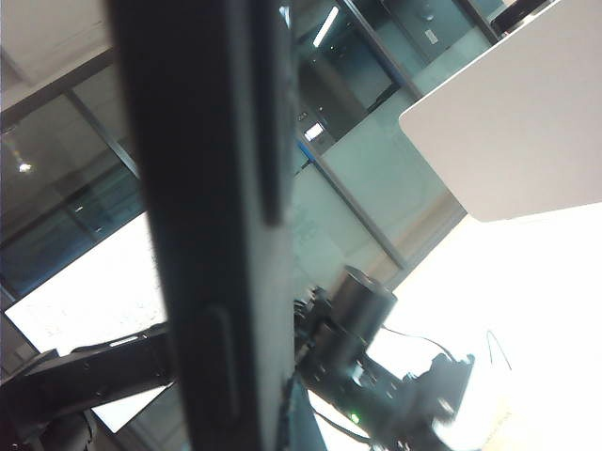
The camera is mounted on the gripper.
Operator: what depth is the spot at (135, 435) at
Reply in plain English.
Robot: Looks like 2.64 m.
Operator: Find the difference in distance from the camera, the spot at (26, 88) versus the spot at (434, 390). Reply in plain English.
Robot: Just about 2.13 m.
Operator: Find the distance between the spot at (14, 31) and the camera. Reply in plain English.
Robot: Depth: 2.14 m.
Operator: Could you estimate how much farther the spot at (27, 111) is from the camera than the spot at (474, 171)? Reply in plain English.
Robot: The spot at (27, 111) is farther by 1.68 m.
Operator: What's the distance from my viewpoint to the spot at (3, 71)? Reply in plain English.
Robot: I'd say 2.37 m.
